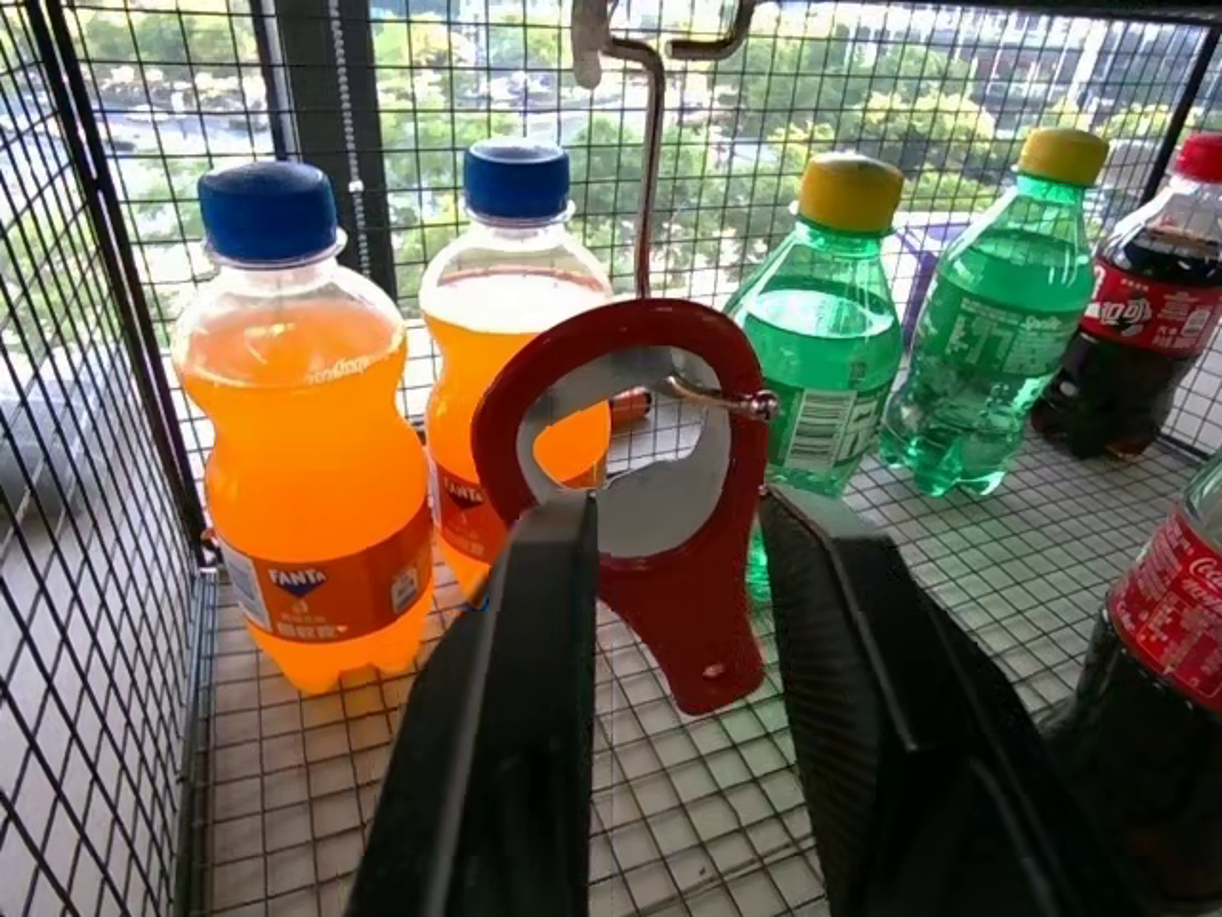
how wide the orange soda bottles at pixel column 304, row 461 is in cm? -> Something like 5.1 centimeters.
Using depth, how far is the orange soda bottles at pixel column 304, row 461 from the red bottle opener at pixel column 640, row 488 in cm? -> It's about 11.4 centimeters.
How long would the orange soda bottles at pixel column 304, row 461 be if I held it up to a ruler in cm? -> around 15.3 centimeters
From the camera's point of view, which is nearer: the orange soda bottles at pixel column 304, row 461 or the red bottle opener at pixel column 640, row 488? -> It looks like the red bottle opener is nearer.
